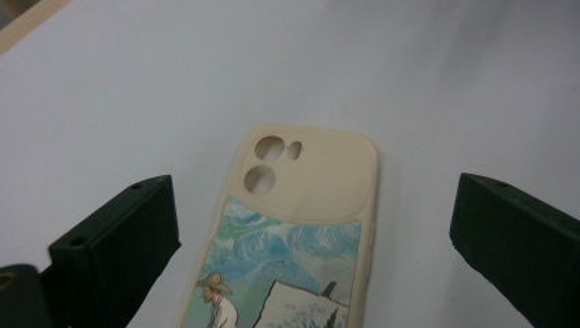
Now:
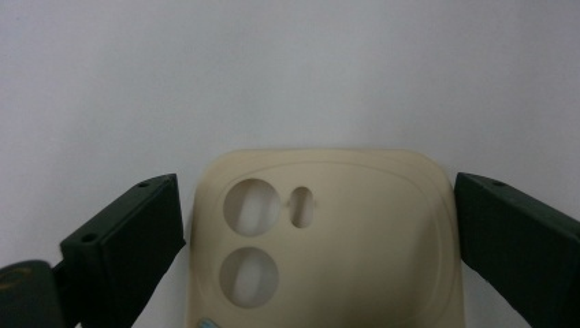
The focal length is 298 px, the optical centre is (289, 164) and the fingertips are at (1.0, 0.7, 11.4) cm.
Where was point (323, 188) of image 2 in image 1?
[309, 143]
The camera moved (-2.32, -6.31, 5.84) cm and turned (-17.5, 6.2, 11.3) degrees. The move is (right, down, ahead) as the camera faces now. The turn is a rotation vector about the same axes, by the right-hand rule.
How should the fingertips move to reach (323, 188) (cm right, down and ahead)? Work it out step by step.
In image 1: (309, 143)
Lens distortion: small
Corrected for the turn = (309, 143) rotated by (17.5, -6.2, -11.3) degrees = (263, 46)
Disparity in y = 46 - 188 = -142 px
Pixels from centre = 46 - 164 = -118 px
Depth = (focal length · move down - pixels from centre · move ahead) / disparity = (298 · (-6.31) - (-118) · 5.84) / (-142) = (-1880.38 - (-689.12)) / (-142) = -1191.26 / (-142) = 8.4 cm
Right of the camera = (x - centre x) · depth / focal length = (323 - 289) · 8.4 / 298 = 1.0 cm
Down from the camera = (y - centre y) · depth / focal length = (188 - 164) · 8.4 / 298 = 0.7 cm
From the fingertips = (right, down, depth) - fingertips = (1.0, 0.7, 8.4) - (1.0, 0.7, 11.4) = (0.0, 0.0, -3.0) cm
Between the fingers? maybe
